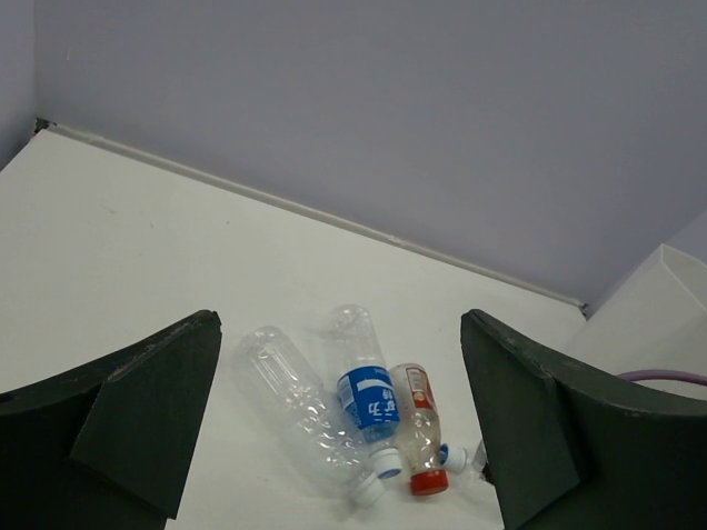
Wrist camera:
Depth of the red-capped bottle @ x=420, y=425 minus depth of the spot at x=177, y=455? about 38.5 centimetres
What's the distance to the spot at x=663, y=273 from the camera position? about 53.4 centimetres
Compare the depth of the spot at x=173, y=39 and the spot at x=227, y=169; which is closer to the camera? the spot at x=173, y=39
Say which is more distant from the camera: the spot at x=440, y=178 or the spot at x=372, y=87. the spot at x=440, y=178
Range to the spot at x=641, y=28? about 63.8 centimetres
